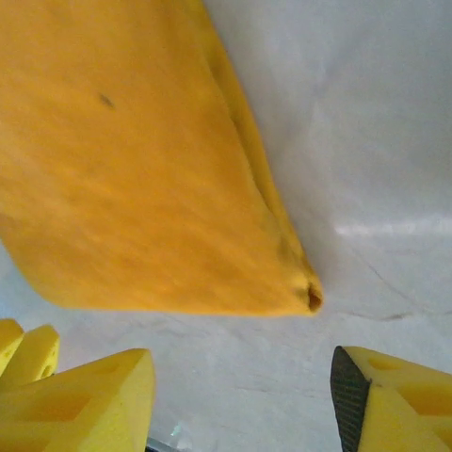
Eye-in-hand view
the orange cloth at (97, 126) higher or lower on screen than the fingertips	higher
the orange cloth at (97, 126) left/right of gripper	left
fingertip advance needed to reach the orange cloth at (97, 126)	7.7 centimetres
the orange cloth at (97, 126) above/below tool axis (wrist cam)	up by 4.4 centimetres
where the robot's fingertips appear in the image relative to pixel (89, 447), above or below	above
